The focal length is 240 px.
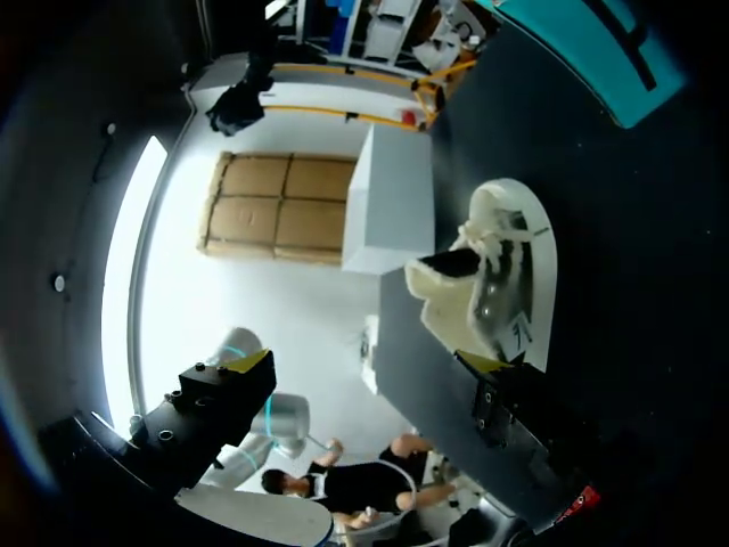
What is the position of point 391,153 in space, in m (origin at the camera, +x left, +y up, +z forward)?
(-0.056, 0.245, 0.461)

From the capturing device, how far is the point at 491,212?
197 mm

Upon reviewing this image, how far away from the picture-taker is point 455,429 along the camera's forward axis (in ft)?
0.967

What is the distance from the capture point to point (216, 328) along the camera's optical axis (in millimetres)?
1409

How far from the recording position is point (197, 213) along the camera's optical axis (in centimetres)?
150.5

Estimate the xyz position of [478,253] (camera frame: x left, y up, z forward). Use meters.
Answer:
(-0.101, 0.015, 0.197)

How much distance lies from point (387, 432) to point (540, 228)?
1865 mm

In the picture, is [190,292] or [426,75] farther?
[426,75]

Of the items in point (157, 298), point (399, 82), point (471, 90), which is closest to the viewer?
point (471, 90)

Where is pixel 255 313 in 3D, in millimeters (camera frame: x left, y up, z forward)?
(728, -288, 1487)

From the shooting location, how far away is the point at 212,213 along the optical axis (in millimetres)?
1412

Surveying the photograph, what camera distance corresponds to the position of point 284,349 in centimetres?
149.2

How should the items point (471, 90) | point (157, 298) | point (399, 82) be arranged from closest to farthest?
point (471, 90), point (157, 298), point (399, 82)

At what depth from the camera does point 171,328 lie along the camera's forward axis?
132.5cm

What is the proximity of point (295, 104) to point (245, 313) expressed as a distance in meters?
1.868

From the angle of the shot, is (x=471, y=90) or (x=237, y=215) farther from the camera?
(x=237, y=215)

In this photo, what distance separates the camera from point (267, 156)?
61.70 inches

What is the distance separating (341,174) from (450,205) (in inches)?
54.38

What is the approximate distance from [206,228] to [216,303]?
523mm

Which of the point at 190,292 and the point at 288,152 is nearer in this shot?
the point at 190,292

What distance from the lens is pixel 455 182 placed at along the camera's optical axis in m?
0.388

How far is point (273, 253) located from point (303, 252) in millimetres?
198

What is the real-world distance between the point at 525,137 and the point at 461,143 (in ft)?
0.543
